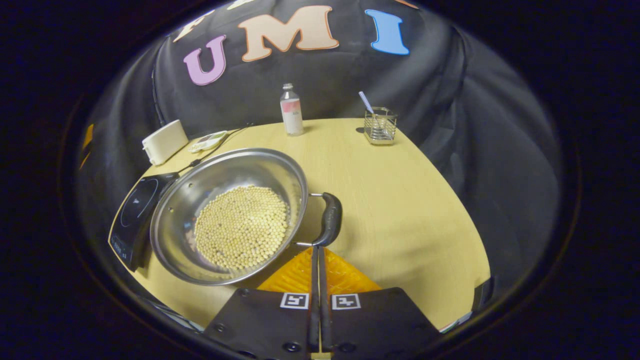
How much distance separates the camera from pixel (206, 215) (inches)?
9.8
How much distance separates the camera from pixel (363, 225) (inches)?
9.2
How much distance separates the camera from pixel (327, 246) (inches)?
8.3
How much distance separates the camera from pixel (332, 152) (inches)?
15.9
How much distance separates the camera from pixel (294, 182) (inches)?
9.6
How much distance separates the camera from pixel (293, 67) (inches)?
17.8
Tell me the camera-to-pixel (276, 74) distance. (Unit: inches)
18.6
